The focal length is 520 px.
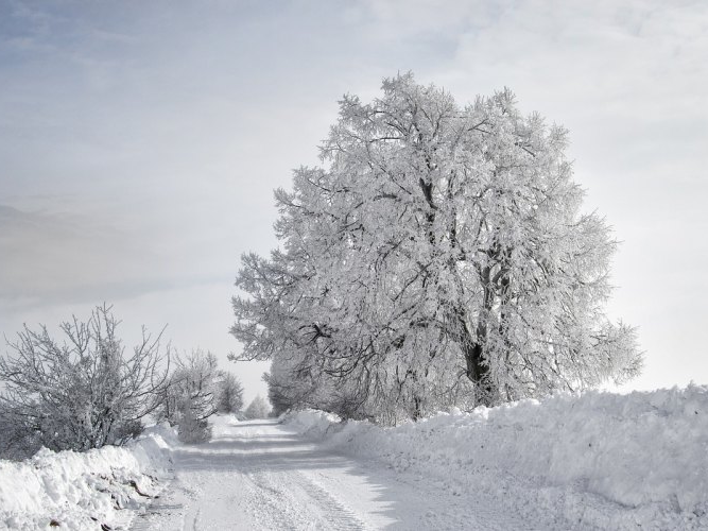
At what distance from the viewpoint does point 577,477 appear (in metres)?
7.05

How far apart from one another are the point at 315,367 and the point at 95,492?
9307mm

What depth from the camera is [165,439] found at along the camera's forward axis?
19.3 metres

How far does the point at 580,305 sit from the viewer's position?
14.8 metres

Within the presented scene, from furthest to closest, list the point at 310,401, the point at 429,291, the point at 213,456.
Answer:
the point at 310,401 → the point at 213,456 → the point at 429,291

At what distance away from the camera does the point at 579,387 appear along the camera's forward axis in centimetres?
1430

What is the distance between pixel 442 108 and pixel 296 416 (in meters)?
40.1

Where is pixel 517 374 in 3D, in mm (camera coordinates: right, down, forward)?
(4413, 2934, 14056)

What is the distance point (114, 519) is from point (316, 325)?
9.64 meters

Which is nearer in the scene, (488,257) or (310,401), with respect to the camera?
(488,257)

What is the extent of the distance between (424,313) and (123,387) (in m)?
7.75

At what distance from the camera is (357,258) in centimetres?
1403

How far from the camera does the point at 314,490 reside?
8.94m

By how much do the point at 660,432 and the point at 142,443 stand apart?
36.8ft

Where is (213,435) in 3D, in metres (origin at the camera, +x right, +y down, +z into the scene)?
(-7.90, 9.61, 29.09)

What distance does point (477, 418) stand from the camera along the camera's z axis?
10.7 m

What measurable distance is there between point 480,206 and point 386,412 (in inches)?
289

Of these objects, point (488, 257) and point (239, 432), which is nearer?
point (488, 257)

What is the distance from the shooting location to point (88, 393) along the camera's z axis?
11.4 meters

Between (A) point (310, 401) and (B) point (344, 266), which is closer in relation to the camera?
(B) point (344, 266)

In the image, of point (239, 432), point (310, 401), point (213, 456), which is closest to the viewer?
point (213, 456)

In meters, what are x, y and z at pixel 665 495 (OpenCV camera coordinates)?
(3.39, 2.50, 5.70)

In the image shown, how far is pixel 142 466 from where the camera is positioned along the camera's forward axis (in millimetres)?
10708
